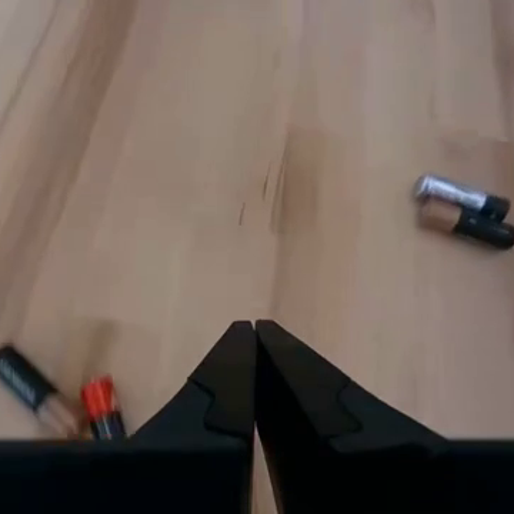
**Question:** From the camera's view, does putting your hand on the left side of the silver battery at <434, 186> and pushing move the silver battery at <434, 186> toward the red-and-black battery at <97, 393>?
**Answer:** no

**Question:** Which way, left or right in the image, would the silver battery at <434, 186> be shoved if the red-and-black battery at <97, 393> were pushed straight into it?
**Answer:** right

